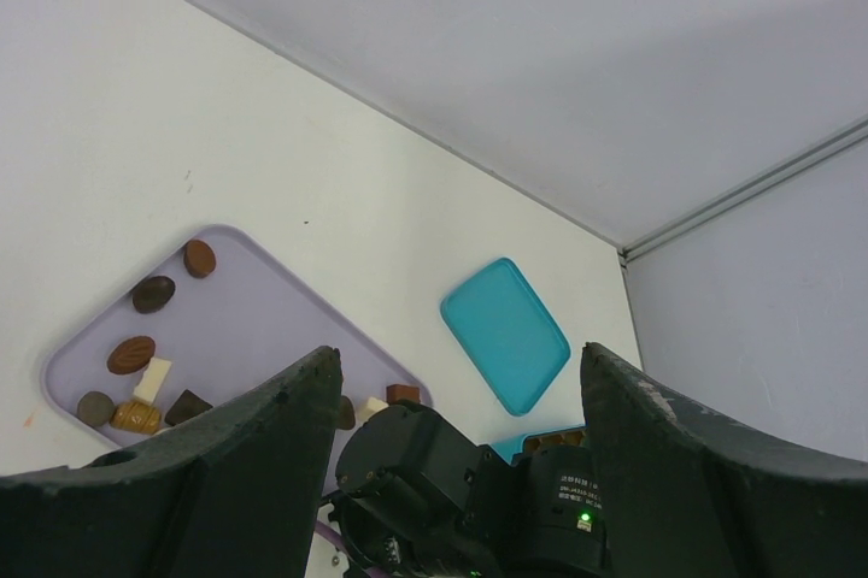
<question>Tapping the lilac tray near (242, 319) on its right edge sends it which way, away from the centre or toward the centre of the image?</question>
<answer>away from the centre</answer>
<question>If you stood in front of the camera looking at it, would the lilac tray near (242, 319) be on your right?</question>
<answer>yes</answer>
